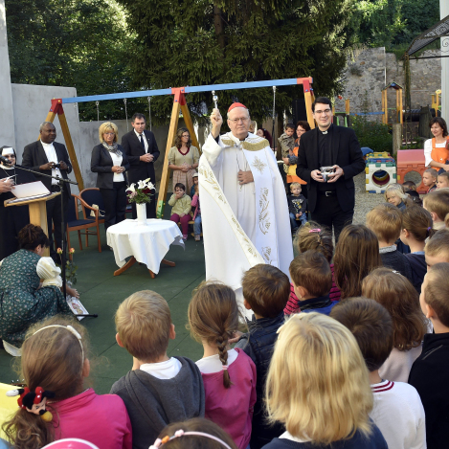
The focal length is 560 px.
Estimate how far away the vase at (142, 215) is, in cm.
658.6
